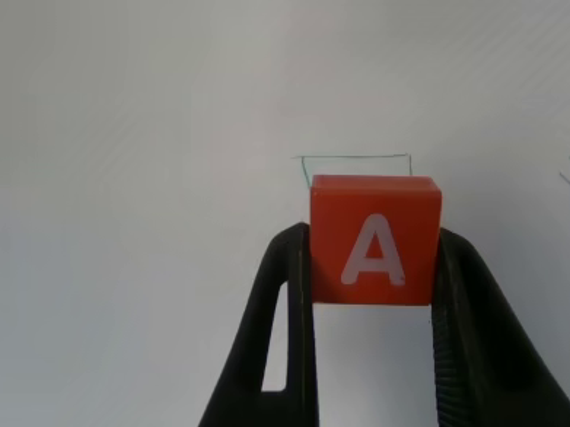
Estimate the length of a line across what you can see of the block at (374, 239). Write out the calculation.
Real size: about 2.9 cm
Endpoints: (311, 239), (438, 239)
Size in the image = 438 - 311 = 127 px
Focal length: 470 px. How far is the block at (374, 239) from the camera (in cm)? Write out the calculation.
Distance = focal length * real size / size in the image = 470 * 2.9 / 127 = 10.7 cm
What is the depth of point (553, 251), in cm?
21.6
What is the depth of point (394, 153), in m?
0.211
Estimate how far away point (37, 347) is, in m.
0.239
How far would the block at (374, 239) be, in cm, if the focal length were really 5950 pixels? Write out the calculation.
Distance = focal length * real size / size in the image = 5950 * 2.9 / 127 = 135.9 cm
